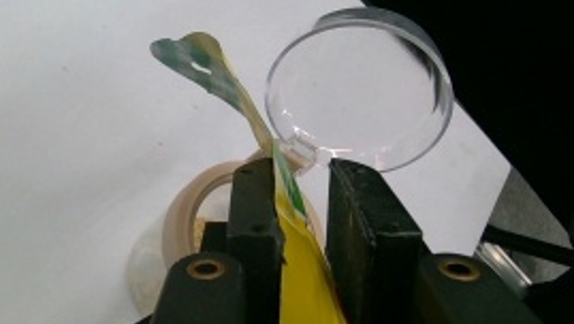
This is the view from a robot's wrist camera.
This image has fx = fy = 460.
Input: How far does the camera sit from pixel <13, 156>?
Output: Approximately 10.2 in
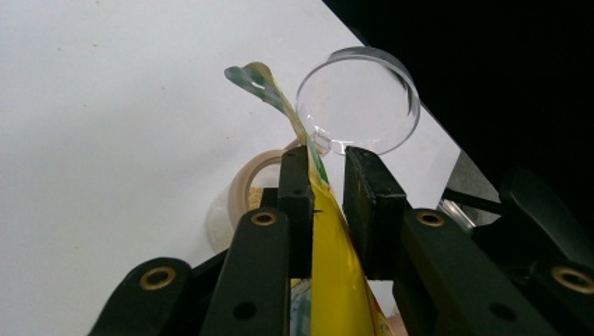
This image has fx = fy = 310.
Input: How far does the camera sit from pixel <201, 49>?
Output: Approximately 13.1 in
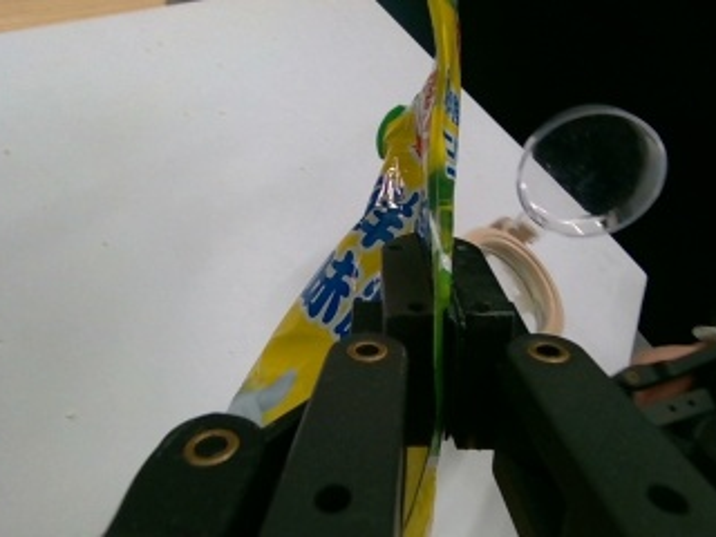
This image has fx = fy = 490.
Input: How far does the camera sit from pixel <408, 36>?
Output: Approximately 21.9 in
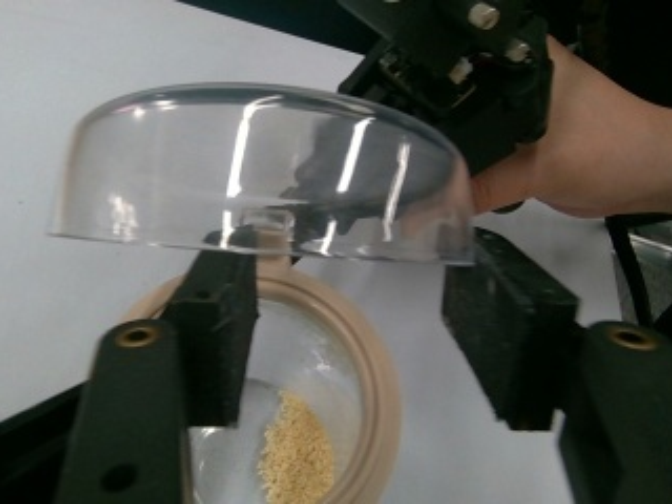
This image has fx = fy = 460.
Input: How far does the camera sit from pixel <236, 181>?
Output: Approximately 2.6 in
